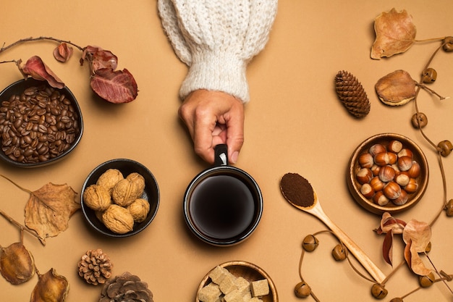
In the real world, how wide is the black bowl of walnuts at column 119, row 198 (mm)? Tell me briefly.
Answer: About 101 mm across.
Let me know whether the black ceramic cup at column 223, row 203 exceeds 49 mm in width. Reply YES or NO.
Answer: YES
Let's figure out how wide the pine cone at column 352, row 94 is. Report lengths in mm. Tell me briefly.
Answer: 33 mm
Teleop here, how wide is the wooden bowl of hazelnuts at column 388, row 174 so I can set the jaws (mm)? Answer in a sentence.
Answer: It's about 106 mm across.
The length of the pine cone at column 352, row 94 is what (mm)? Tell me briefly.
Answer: Looks like 67 mm.
